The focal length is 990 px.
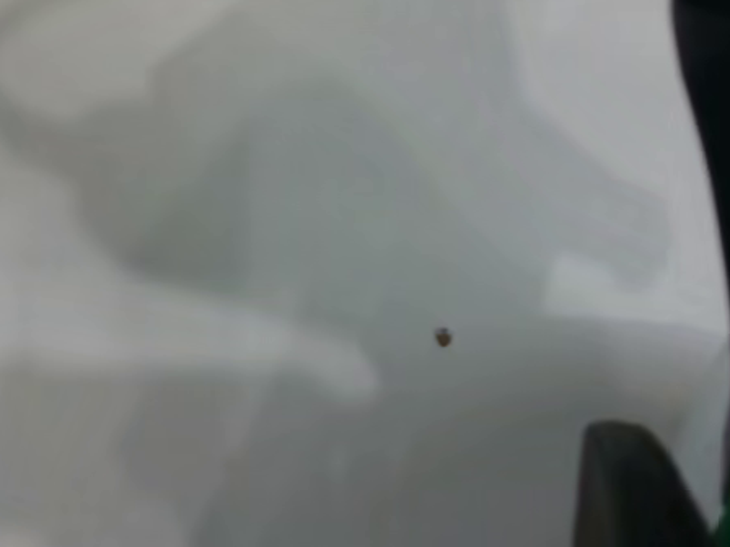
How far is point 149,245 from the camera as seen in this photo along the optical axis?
232 mm

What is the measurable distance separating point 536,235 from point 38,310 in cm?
12.4

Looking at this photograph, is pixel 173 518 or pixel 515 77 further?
pixel 515 77

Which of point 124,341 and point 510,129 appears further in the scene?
point 510,129

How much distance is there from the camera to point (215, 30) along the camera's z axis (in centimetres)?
24.7

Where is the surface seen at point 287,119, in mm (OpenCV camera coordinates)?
(-19, -38, 246)

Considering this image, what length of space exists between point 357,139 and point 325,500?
89mm

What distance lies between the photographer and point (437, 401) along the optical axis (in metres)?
0.241

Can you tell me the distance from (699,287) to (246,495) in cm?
13.2

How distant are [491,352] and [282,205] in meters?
0.063

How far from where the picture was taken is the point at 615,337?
260 millimetres

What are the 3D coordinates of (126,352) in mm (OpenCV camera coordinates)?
(-54, 18, 226)

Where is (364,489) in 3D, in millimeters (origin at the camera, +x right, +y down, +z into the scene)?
(0, 50, 233)

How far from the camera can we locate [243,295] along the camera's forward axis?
23.5 cm

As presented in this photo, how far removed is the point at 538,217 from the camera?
26.1 centimetres

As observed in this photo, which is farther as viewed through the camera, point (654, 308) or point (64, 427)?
point (654, 308)

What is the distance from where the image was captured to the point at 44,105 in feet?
0.761

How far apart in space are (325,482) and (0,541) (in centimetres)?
7.1

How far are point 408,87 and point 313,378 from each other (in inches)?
3.16

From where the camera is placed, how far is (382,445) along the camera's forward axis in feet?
0.774

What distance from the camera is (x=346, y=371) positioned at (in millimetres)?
237
